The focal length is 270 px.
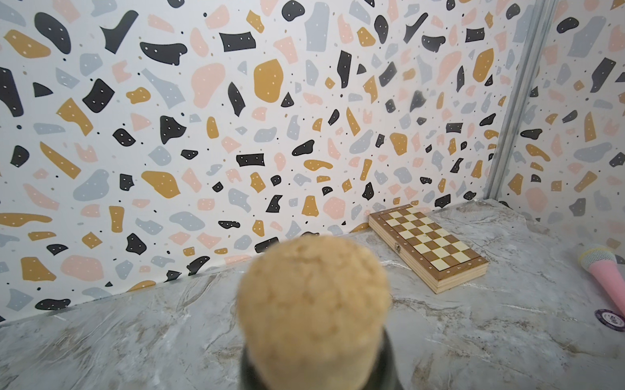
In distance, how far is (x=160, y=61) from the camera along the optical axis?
0.433 m

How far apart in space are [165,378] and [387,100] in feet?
1.967

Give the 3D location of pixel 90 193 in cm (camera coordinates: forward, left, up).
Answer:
(46.4, 36.6, 0.1)

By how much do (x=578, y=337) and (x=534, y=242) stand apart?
0.240 m

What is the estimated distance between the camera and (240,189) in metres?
0.548

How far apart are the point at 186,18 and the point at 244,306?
1.587 ft

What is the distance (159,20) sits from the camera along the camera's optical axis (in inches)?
16.35

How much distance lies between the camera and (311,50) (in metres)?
0.495

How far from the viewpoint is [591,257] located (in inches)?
18.67

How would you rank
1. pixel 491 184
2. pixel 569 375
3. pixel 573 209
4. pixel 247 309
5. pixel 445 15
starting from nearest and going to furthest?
pixel 247 309
pixel 569 375
pixel 445 15
pixel 573 209
pixel 491 184

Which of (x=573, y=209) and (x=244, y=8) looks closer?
(x=244, y=8)

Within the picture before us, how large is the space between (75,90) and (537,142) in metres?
0.947

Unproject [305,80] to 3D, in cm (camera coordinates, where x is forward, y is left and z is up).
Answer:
(51.2, 1.1, 19.8)

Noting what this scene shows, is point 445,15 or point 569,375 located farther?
point 445,15

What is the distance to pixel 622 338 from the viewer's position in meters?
0.372

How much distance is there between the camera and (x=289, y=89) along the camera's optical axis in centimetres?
50.9

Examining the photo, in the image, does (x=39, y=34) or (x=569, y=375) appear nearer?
(x=569, y=375)

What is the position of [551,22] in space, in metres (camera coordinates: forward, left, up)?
(0.600, -0.538, 0.364)

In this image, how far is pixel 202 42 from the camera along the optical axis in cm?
44.1

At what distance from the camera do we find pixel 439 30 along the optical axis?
0.557 metres

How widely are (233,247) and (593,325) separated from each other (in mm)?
654

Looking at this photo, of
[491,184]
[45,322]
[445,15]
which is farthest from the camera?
[491,184]

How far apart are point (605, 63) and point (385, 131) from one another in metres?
0.444
